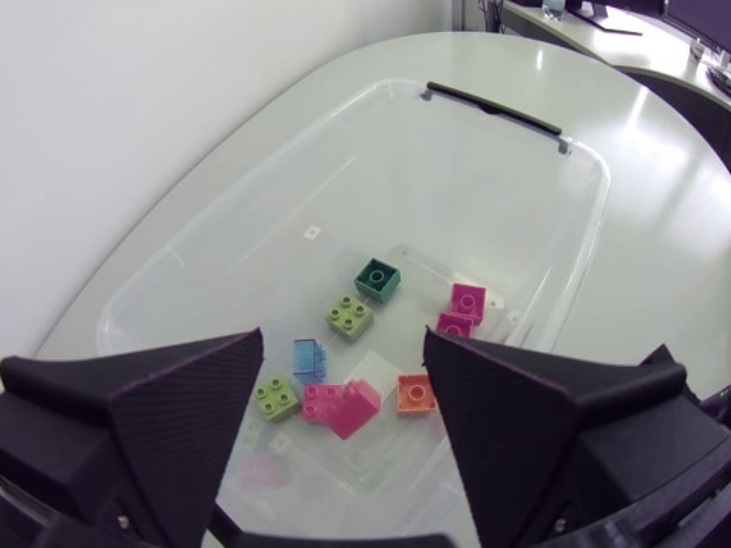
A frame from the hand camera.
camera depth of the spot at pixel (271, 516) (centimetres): 23.5
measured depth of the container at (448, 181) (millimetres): 297
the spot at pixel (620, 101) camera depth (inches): 20.5
